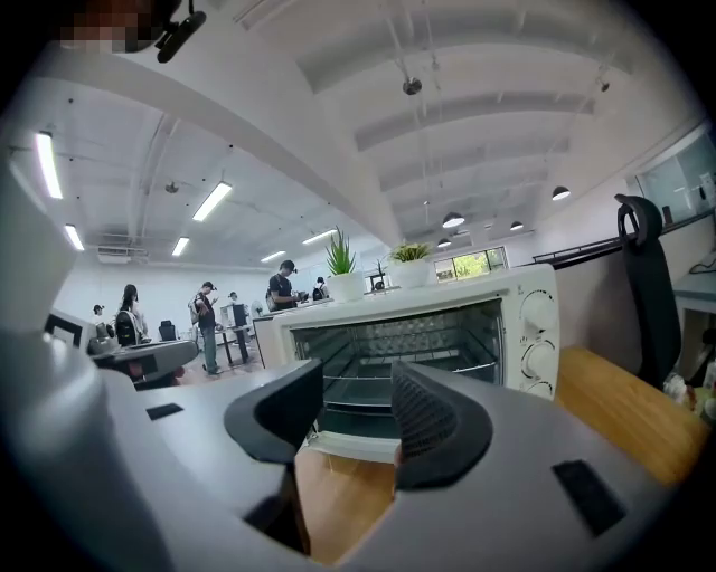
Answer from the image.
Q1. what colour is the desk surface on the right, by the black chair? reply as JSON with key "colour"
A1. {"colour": "light brown"}

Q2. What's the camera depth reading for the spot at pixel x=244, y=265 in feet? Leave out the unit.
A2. 18.0

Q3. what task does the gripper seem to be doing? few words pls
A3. Opening or closing the toaster oven, apparently

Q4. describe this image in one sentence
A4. A fisheye wrist view of a gripper in front of a white toaster oven with two potted plants on top, in a bright open office with several people in the background.

